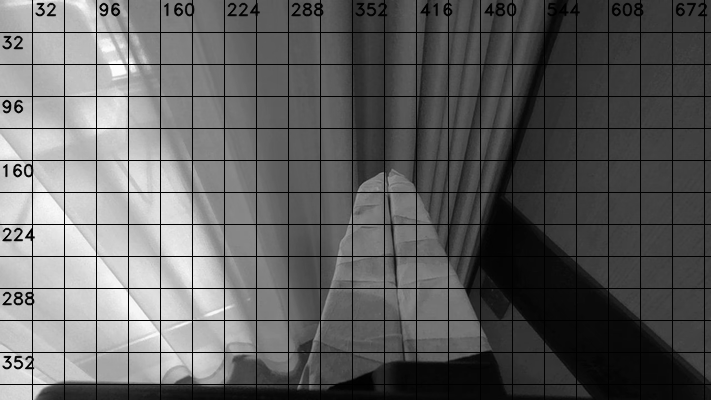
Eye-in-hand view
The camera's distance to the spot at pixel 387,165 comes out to 569 mm.
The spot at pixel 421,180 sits 567 mm from the camera.
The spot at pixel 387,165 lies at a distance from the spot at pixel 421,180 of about 58 mm.
